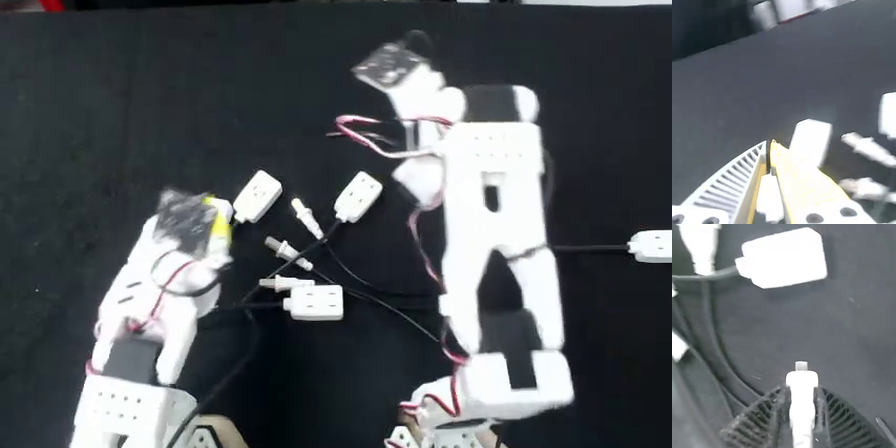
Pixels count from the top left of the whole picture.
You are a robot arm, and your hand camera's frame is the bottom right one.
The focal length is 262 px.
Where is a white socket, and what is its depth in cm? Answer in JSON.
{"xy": [784, 258], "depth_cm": 18.6}
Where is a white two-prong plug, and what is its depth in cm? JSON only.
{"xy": [802, 404], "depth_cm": 12.3}
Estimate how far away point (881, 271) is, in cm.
20.2
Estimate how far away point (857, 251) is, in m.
0.196
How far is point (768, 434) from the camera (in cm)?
9.7
